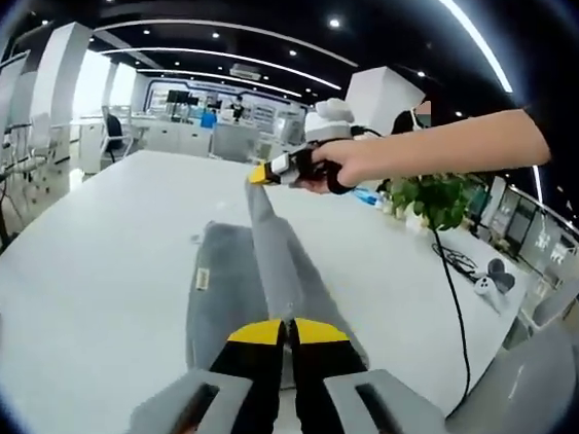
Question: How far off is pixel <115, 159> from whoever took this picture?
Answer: Estimated at 5.3ft.

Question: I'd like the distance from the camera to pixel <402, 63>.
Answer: Depth: 8.7ft.

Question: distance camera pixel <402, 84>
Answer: Roughly 9.4ft.

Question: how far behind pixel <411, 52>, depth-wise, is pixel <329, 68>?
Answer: I'd say 6.0ft.

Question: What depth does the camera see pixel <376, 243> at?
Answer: That's 2.0ft.

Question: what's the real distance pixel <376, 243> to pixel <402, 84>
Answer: About 12.1ft.

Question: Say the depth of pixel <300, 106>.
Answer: Roughly 20.0ft from the viewpoint.

